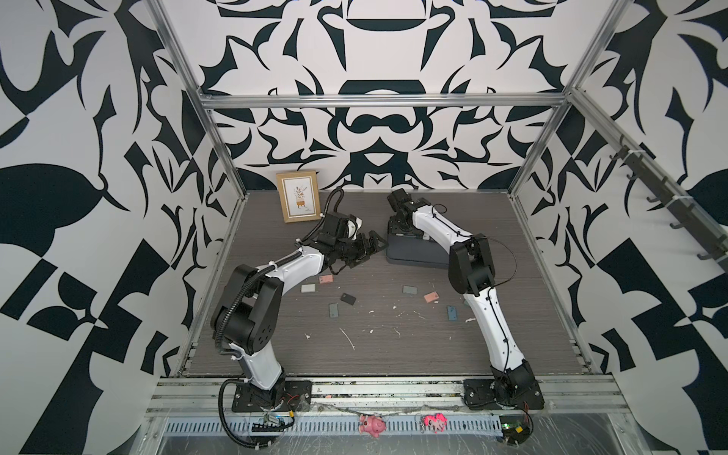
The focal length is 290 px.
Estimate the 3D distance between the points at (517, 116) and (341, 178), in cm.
69.6
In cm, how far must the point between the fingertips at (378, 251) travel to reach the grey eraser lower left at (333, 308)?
22.8
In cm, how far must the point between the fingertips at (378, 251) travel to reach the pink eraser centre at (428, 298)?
22.6
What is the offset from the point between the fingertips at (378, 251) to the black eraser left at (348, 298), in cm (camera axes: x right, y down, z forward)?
-9.7, 15.8, 3.3
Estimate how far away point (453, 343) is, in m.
0.843
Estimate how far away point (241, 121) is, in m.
1.020
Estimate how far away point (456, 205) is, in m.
1.249
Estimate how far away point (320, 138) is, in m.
1.077
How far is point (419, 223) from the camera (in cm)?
78.9
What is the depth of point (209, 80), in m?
0.905
